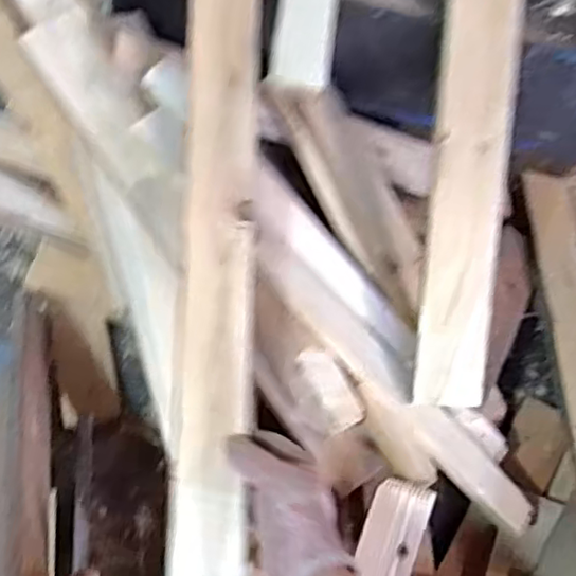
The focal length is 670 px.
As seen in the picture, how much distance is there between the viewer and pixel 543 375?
2.719 feet

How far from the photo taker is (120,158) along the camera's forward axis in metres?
0.668

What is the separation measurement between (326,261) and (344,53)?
22.0 centimetres

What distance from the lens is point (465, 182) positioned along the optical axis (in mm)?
674

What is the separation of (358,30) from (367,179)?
14.5 cm

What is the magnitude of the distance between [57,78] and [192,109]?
0.165 meters

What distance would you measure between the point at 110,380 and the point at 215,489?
0.227 meters

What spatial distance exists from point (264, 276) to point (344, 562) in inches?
11.34

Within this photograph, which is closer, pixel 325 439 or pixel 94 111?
pixel 325 439

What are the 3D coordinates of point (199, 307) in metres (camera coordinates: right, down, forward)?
(-0.077, 0.019, 0.576)

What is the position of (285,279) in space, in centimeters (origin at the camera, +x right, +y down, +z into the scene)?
(-0.7, -0.5, 65.7)

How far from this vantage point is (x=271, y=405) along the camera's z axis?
0.623 m

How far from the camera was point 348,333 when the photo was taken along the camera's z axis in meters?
0.669

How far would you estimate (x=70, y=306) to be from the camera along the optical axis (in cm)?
72.1

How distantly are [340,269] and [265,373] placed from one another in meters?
0.135

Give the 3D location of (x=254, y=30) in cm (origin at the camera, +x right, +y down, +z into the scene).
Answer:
(-3.6, -22.1, 64.6)

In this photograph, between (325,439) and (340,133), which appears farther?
(340,133)

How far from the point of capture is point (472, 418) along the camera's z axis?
2.261 ft

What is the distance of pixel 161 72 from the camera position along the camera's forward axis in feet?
2.160

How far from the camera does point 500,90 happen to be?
0.679 m
